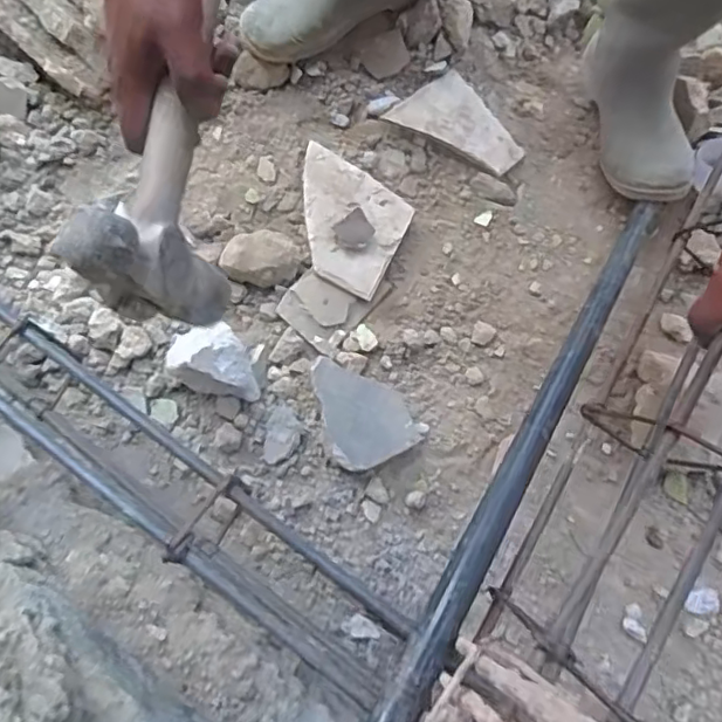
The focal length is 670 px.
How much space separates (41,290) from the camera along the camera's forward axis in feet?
2.595

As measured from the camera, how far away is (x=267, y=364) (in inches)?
29.54

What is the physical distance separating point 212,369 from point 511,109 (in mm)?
514

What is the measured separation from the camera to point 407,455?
738 mm

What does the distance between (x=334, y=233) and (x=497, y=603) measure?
0.431 meters

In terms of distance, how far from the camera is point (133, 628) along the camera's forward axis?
1.557ft

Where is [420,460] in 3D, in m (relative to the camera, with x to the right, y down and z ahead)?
(0.064, 0.103, 0.736)

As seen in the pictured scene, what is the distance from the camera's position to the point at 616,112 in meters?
0.750

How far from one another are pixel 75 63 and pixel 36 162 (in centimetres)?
13.3

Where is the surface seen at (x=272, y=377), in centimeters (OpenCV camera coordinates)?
(-9.9, 1.5, 74.6)

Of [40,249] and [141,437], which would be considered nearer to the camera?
[141,437]

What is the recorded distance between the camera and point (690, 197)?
796mm

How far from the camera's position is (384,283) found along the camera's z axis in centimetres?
79.1

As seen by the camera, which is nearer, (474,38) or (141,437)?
(141,437)

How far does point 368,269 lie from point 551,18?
0.443 metres

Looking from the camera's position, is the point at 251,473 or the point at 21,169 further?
the point at 21,169

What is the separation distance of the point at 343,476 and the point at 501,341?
24.0 centimetres

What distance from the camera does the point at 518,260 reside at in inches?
31.67

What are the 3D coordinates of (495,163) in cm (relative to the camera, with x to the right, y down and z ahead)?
(16.8, -24.8, 80.8)

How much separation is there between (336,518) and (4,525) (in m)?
0.310

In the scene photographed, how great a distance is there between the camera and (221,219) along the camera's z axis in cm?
78.3
